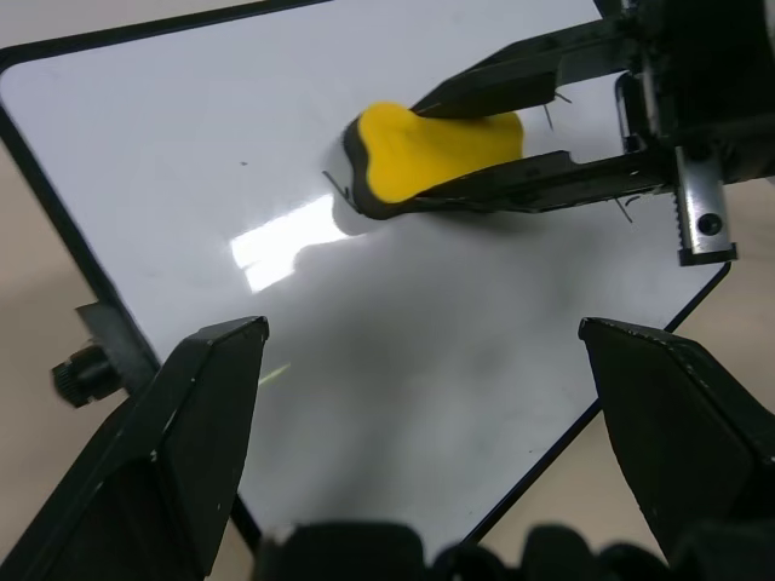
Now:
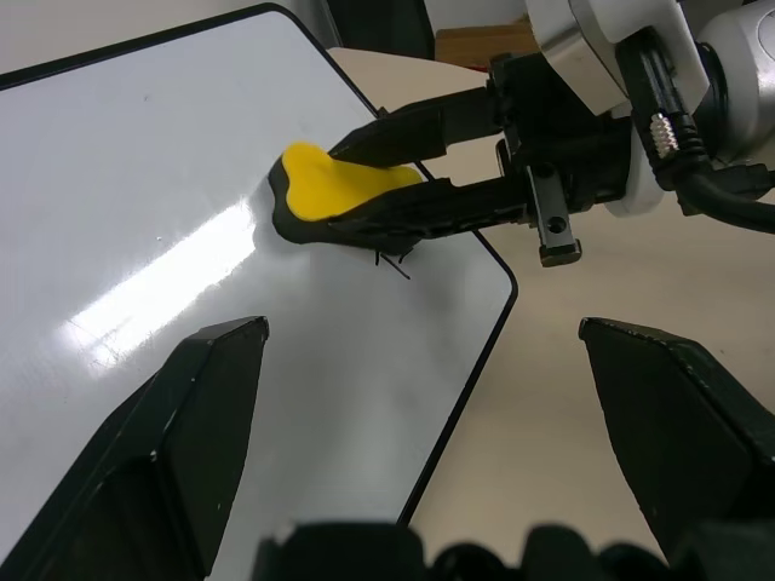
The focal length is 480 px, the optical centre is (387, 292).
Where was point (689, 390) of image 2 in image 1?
on the gripper
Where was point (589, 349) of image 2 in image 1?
on the gripper
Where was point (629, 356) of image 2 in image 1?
on the gripper
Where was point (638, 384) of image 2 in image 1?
on the gripper
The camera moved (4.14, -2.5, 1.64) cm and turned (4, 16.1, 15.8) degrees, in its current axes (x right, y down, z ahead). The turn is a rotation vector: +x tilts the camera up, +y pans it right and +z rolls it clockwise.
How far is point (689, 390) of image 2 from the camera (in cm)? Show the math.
Match in image 1: it moves with the camera, so can't triangulate
Depth ≈ 6.9 cm
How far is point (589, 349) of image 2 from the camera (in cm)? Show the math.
Match in image 1: it moves with the camera, so can't triangulate
Depth ≈ 10.4 cm
